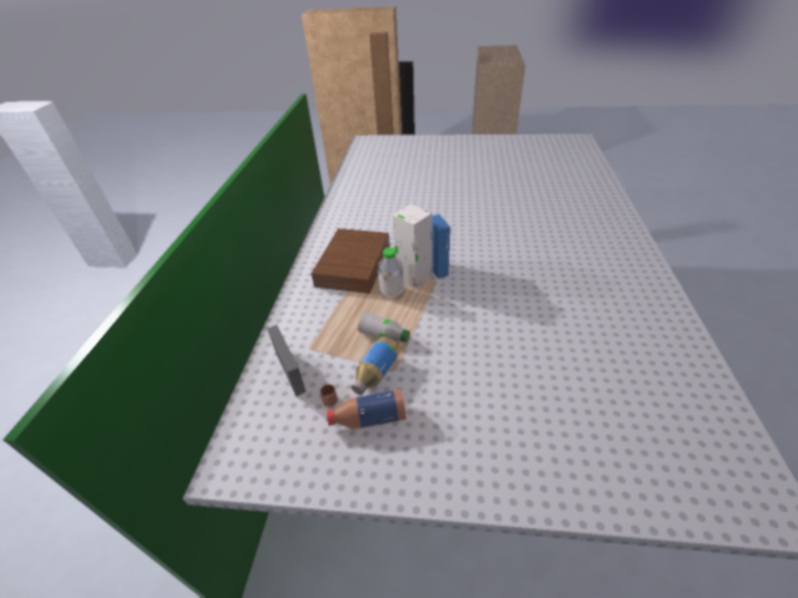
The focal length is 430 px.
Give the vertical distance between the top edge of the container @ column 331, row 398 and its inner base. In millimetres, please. 32
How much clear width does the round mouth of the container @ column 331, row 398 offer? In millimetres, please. 30
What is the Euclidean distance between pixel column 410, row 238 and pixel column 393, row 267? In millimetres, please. 83
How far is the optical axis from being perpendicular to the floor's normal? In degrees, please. 42
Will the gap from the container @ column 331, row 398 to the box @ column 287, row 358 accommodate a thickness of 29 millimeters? yes
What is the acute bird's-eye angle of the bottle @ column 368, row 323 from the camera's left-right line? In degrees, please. 26
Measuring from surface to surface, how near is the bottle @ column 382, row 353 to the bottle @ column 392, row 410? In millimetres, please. 14
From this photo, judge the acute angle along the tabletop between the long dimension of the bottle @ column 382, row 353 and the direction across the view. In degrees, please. 61
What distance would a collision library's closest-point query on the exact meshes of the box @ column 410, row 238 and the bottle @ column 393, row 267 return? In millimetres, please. 18
